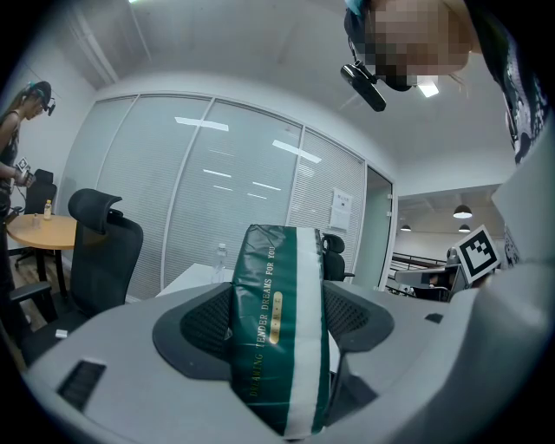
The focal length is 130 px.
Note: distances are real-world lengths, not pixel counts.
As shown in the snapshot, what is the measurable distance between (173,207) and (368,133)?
2.930 m

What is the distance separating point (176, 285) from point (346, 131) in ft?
8.087

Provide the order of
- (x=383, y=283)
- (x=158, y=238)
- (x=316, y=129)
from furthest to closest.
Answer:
1. (x=383, y=283)
2. (x=316, y=129)
3. (x=158, y=238)

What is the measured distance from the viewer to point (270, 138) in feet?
4.054

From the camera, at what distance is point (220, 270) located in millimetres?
590

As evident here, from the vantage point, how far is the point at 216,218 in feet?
3.585

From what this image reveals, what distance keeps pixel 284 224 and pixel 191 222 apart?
86.4cm

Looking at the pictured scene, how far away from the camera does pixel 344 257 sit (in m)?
1.486

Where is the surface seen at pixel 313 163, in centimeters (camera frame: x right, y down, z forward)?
(44.0, -65.0, 136.9)

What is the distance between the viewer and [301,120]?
1.355 metres

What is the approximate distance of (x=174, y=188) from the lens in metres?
0.983

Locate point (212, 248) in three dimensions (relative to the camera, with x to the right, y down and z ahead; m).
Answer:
(-0.546, 0.245, 1.082)

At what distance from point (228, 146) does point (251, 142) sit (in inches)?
9.22

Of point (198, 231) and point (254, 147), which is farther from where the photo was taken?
point (254, 147)

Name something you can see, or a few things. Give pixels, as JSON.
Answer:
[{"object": "tissue pack", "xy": [278, 339]}, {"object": "water bottle", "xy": [220, 256]}, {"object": "person", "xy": [14, 130]}, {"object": "round wooden table", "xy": [39, 228]}]

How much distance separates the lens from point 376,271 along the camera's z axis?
1.804m

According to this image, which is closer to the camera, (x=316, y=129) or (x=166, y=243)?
(x=166, y=243)

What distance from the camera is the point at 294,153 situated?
4.283 feet
